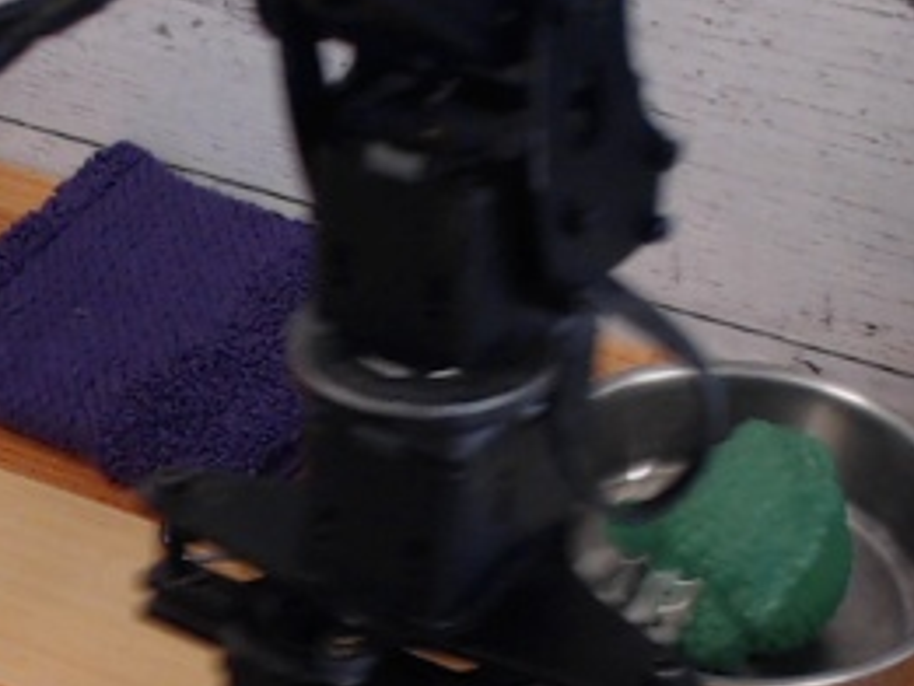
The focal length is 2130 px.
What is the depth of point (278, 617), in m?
0.359
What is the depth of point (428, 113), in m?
0.299
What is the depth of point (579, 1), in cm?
26.8
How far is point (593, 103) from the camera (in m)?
0.288
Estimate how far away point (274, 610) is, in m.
0.360
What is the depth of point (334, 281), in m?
0.308
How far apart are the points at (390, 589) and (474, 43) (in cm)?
9.6
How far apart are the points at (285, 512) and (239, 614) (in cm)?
1.9
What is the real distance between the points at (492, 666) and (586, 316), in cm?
5.8
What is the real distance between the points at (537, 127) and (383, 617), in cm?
9.0
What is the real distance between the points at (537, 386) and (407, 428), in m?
0.021
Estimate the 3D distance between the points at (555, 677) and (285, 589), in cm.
5.3
